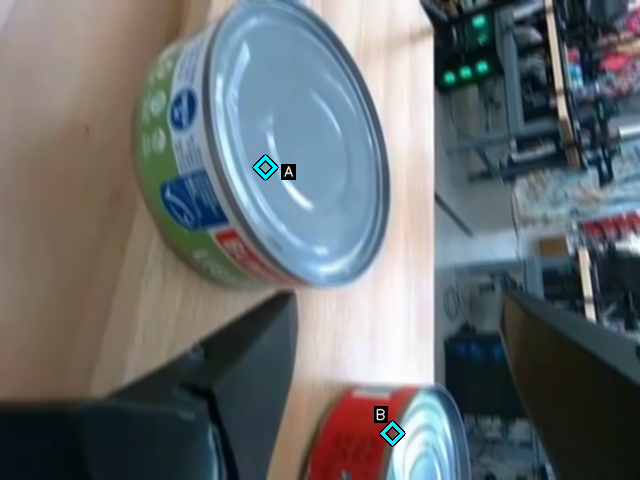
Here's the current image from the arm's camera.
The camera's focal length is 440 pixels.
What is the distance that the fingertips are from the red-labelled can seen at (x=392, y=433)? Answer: 0.057 m
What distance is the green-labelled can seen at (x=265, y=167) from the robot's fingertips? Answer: 0.048 m
